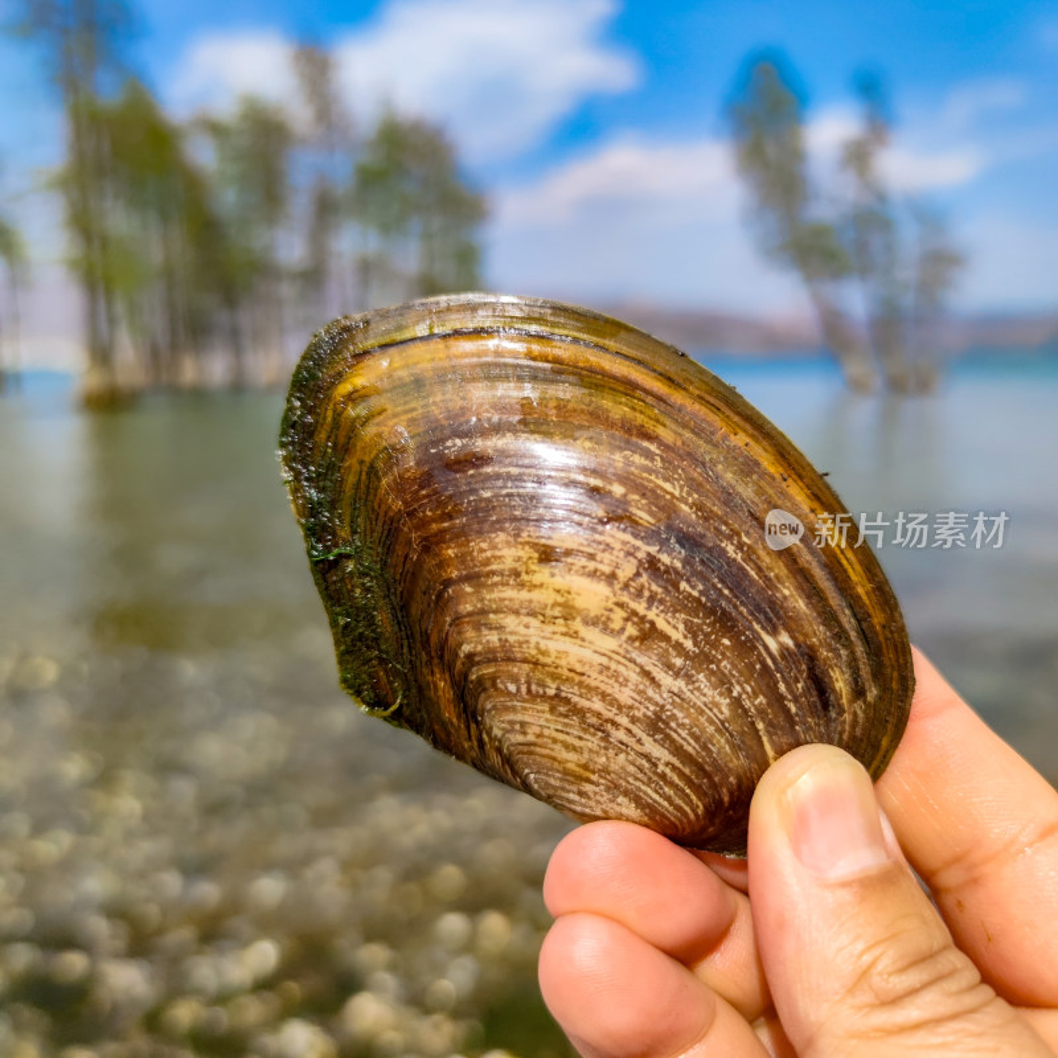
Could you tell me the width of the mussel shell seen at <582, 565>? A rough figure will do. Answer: 6 centimetres
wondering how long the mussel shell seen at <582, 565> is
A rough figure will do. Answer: 9 centimetres
